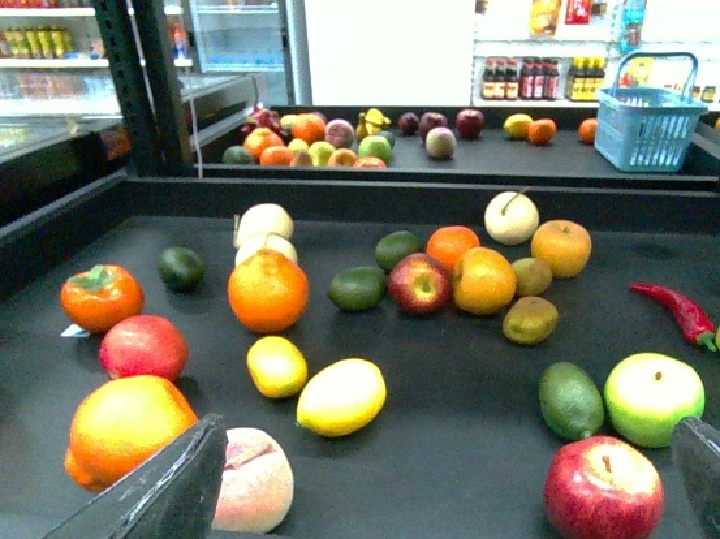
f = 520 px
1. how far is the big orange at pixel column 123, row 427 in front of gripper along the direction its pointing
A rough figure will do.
223 mm
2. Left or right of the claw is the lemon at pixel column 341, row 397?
Left
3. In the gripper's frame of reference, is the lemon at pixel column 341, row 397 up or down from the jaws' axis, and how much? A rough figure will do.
Down 239 mm
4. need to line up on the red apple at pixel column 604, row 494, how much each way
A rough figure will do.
Right 132 mm and down 214 mm
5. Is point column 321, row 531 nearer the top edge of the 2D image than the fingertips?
No
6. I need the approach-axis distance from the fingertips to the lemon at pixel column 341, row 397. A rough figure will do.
309 mm
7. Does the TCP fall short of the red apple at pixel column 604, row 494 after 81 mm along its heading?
Yes
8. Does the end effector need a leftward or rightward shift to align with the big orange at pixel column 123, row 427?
Left
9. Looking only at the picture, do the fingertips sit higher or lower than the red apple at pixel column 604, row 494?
Higher
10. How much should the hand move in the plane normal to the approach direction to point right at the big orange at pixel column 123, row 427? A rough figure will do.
Left 222 mm and down 200 mm
